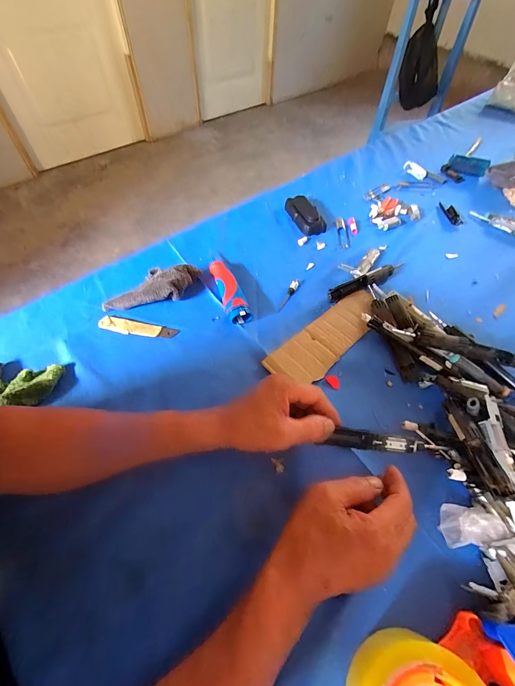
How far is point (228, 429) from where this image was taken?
30.2 centimetres

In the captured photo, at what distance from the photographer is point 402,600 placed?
27.6 cm

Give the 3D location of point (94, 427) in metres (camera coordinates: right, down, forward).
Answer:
(-0.163, 0.084, 0.297)

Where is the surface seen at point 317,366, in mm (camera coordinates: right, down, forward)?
(83, 33, 412)

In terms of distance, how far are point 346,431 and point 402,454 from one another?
0.075m

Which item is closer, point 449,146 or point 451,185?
point 451,185

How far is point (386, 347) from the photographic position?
427 millimetres

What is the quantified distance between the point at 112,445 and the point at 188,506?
0.099 metres

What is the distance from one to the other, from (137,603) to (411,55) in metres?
1.777

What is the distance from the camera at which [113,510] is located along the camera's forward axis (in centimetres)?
30.6

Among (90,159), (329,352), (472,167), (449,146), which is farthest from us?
(90,159)

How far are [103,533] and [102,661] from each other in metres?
0.093

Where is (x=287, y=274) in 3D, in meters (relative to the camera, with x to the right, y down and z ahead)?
(0.051, -0.118, 0.511)

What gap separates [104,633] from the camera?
0.847 ft

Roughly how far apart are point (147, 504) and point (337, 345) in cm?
30.8

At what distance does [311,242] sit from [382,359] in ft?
0.907

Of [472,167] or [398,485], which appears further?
[472,167]

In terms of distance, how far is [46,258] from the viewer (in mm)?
1393

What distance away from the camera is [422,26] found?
1.108m

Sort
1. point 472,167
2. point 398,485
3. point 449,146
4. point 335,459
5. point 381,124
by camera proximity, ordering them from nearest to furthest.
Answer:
1. point 398,485
2. point 335,459
3. point 472,167
4. point 449,146
5. point 381,124

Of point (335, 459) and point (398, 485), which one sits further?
point (335, 459)

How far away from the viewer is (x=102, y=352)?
0.418 metres

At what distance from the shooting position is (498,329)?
18.12 inches
